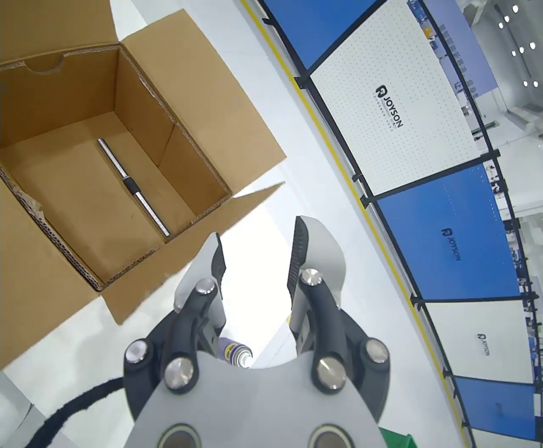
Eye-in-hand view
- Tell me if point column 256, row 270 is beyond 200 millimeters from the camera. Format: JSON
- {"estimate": true}
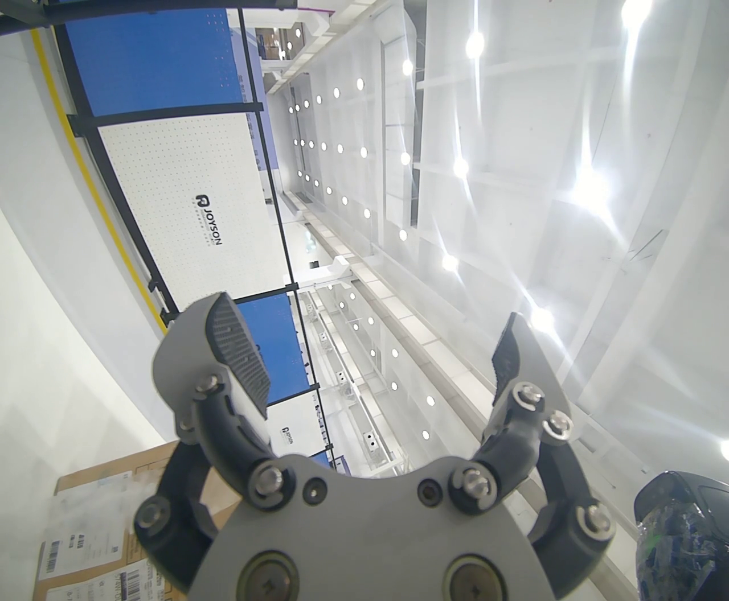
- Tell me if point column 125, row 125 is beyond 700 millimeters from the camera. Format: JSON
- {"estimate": true}
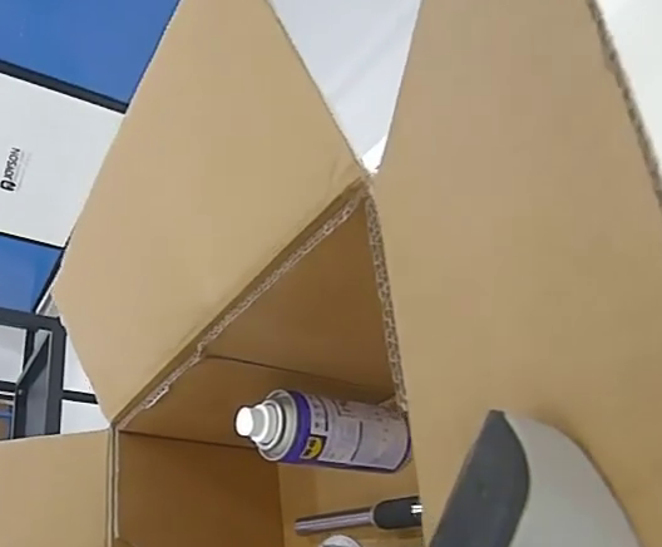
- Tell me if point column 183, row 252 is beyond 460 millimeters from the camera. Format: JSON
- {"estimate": false}
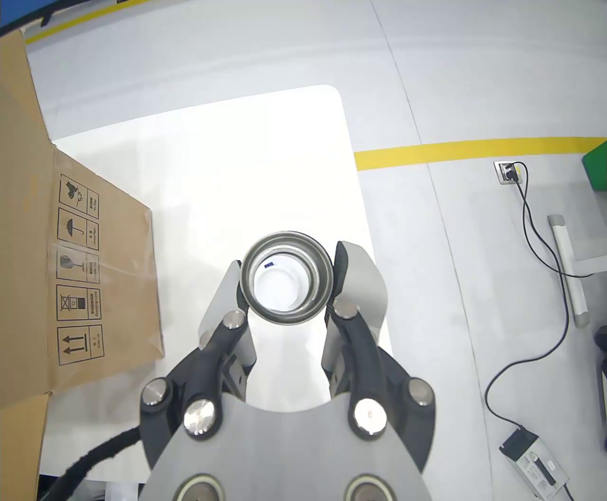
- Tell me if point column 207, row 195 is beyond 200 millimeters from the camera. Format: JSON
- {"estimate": true}
